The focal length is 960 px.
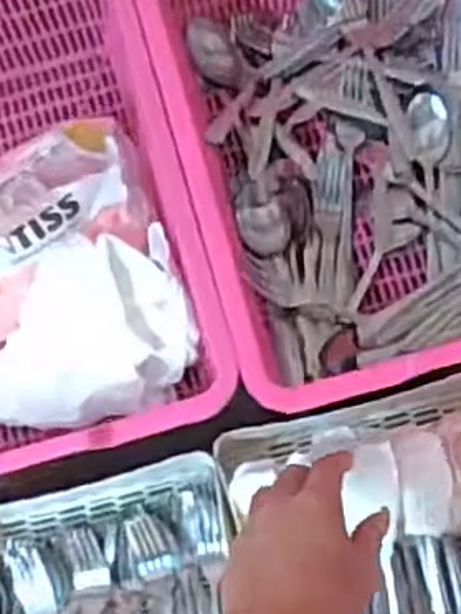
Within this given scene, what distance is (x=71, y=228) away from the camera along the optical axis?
0.713m

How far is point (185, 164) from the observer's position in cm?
71.1

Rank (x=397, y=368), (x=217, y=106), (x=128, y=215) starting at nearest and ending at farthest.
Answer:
(x=397, y=368)
(x=128, y=215)
(x=217, y=106)

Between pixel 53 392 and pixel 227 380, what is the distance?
6.49 inches

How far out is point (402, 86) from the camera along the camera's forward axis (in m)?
0.802

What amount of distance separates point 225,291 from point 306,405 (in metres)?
0.098

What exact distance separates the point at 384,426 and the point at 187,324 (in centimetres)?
16.9

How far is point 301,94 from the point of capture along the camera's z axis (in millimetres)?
809

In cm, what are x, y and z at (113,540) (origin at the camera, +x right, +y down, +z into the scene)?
(-8.7, 17.5, 71.0)

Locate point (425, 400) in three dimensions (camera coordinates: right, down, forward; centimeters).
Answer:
(14.9, 7.1, 72.3)

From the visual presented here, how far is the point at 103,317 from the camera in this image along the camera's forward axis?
721mm

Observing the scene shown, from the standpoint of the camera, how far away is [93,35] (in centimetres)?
83.7

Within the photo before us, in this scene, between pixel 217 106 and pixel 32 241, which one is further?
pixel 217 106

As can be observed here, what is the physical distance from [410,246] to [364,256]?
38mm

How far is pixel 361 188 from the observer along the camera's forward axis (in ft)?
2.583

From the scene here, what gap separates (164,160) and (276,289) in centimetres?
12.7

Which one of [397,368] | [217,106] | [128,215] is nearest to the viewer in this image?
[397,368]

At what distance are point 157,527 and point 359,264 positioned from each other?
26.1cm

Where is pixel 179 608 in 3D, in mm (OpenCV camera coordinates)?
(-38, 221, 690)

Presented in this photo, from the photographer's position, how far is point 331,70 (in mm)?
816

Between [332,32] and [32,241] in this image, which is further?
[332,32]

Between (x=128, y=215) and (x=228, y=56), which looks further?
(x=228, y=56)

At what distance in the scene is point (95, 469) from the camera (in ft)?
2.569
